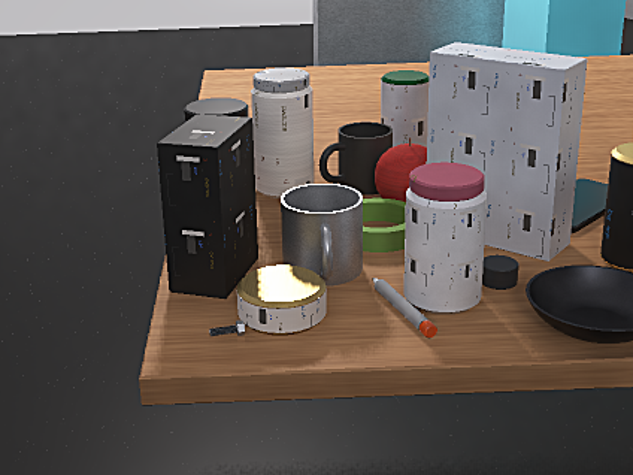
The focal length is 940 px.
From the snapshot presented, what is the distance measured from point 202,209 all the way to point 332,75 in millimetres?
904

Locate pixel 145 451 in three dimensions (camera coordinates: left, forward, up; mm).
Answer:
(317, 1739, -397)

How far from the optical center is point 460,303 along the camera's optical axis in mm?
895

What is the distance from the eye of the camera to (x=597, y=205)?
1.127 meters

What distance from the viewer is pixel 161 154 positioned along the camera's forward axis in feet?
2.924

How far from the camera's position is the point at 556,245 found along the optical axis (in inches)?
39.90

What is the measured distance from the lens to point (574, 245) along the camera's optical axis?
41.09 inches

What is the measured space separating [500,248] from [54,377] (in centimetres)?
123.8

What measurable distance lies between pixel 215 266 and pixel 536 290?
30.9 centimetres

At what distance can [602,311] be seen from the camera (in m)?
0.899

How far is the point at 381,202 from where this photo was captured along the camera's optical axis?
1.105m

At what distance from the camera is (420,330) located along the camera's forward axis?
2.847 ft

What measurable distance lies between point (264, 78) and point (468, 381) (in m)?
0.483

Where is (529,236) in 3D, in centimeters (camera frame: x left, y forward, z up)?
(-22.6, 101.0, 0.1)

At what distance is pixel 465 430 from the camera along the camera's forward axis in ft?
5.880

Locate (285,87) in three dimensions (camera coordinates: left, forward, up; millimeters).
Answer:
(37, 1122, 181)
